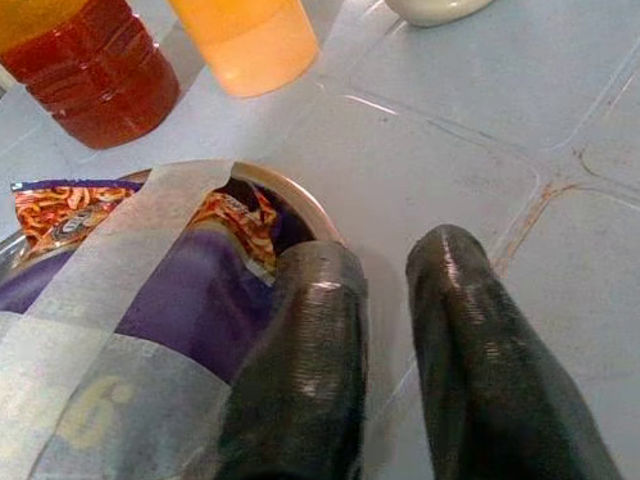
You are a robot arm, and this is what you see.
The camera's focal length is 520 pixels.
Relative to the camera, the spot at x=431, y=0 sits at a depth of 203mm.
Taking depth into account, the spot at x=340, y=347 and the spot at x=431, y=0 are 181mm apart.
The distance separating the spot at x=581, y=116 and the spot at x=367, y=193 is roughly 70mm.
